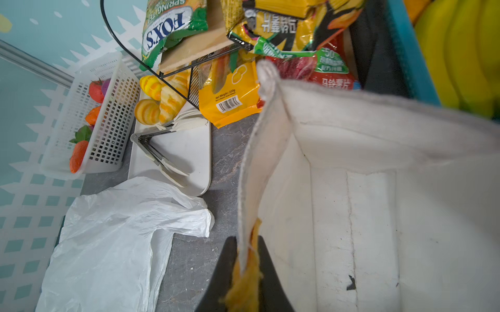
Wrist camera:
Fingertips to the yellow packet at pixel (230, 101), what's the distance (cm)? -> 25.4 cm from the fingertips.
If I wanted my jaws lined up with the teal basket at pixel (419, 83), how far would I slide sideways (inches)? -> 6.9 in right or so.
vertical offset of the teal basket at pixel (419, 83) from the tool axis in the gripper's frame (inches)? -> It's 2.5 in up in the gripper's frame.
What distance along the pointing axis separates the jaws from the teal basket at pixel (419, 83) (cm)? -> Roughly 11.9 cm ahead of the tips.
